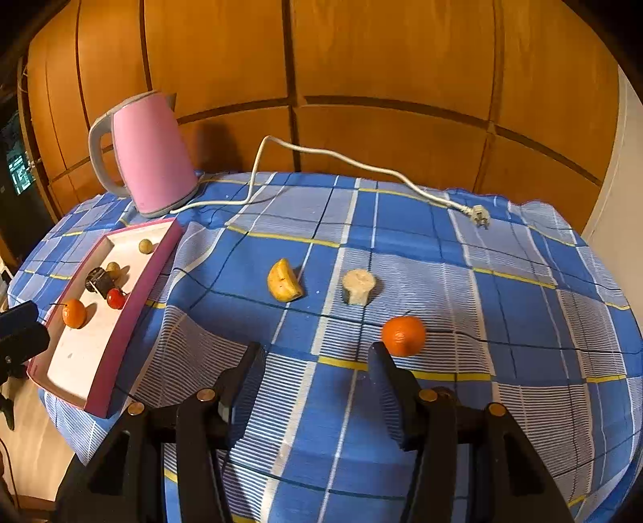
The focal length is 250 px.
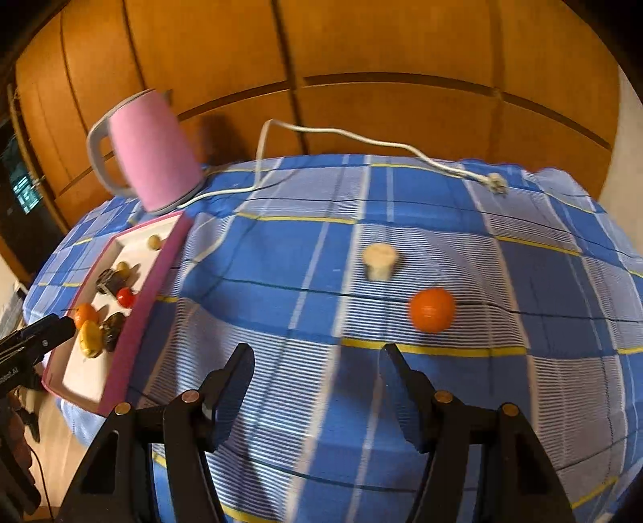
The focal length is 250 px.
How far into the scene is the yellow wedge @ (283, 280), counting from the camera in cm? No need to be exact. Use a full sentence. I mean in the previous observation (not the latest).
Seen from the camera, the yellow wedge @ (283, 280) lies at a depth of 24 cm.
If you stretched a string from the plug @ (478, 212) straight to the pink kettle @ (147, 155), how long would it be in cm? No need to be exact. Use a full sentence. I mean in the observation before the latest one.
A straight line from the plug @ (478, 212) to the pink kettle @ (147, 155) would be 57 cm long.
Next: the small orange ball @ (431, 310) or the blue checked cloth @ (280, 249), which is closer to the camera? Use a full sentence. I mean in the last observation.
Of the small orange ball @ (431, 310) and the blue checked cloth @ (280, 249), nearest the camera position is the small orange ball.
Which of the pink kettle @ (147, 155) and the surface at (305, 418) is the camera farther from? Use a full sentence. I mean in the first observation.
Of the pink kettle @ (147, 155) and the surface at (305, 418), the more remote from the camera is the pink kettle @ (147, 155).
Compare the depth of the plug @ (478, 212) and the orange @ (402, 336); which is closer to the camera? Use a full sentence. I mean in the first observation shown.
When the plug @ (478, 212) and the orange @ (402, 336) are compared by distance to the camera, the closer is the orange.
